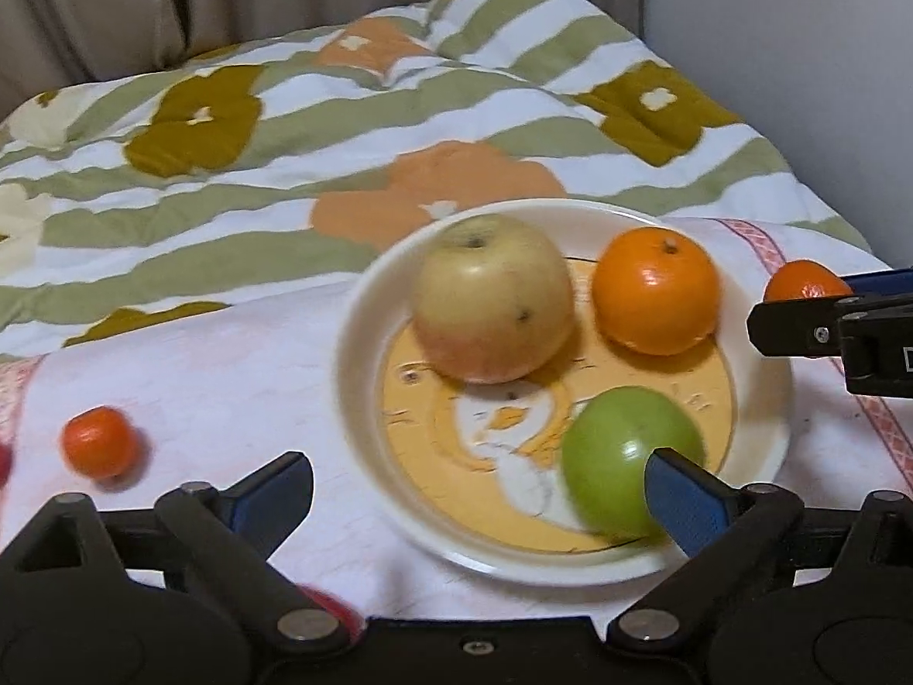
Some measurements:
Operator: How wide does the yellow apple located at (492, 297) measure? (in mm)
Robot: Around 67 mm
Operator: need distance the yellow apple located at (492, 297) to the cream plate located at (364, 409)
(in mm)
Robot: Around 72 mm
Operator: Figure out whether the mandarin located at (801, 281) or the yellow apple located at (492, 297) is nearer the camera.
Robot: The mandarin
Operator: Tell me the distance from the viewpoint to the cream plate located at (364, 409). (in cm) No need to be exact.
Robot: Around 24 cm
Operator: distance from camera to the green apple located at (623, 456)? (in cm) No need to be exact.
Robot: Around 18 cm
